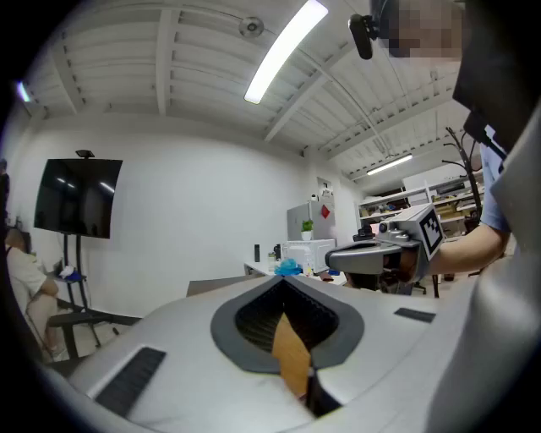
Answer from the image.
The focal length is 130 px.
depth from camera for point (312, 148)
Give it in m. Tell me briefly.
The camera depth at point (312, 148) is 2.36 m.
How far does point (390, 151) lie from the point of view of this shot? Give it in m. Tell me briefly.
Point (390, 151) appears at a camera distance of 2.19 m.
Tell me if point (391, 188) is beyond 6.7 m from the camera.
No
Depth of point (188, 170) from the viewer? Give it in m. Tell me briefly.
The range from the camera to point (188, 170) is 1.28 m.
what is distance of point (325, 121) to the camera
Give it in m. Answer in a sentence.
As far as I can tell, point (325, 121) is 1.76 m from the camera.
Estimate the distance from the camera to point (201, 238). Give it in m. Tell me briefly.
Along the camera's viewing axis, point (201, 238) is 1.26 m out.
